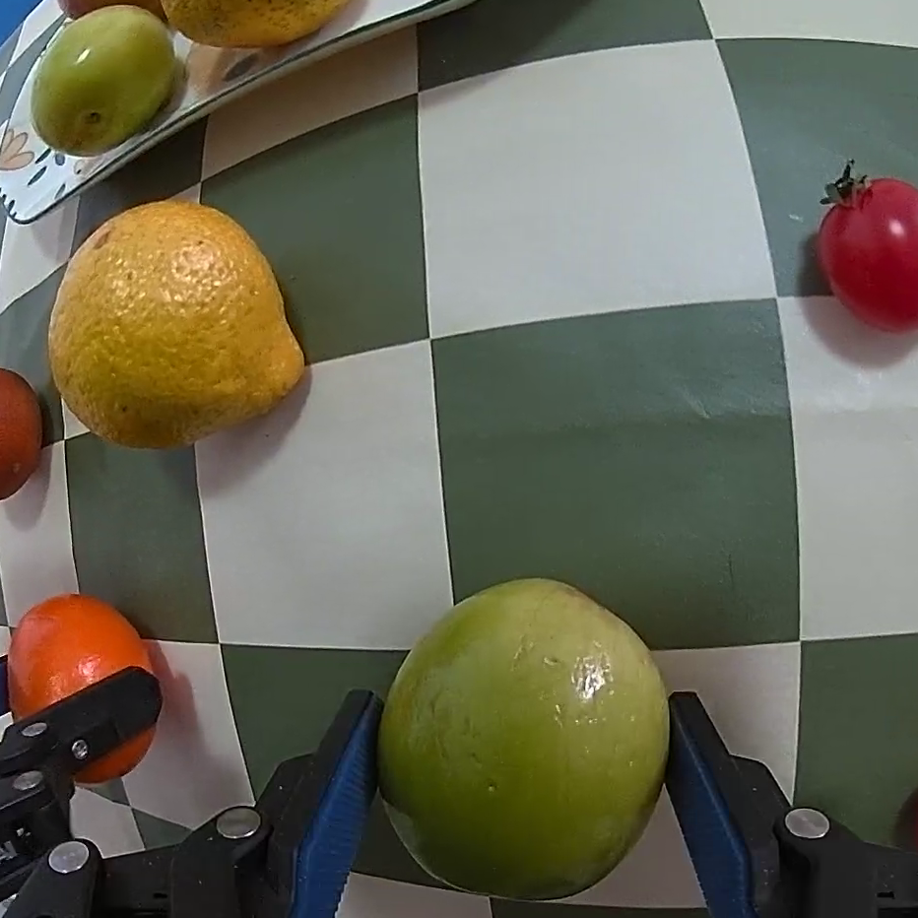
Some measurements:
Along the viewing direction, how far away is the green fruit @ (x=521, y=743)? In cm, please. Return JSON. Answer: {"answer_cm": 8.9}
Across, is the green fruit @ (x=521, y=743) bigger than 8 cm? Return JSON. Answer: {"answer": false}
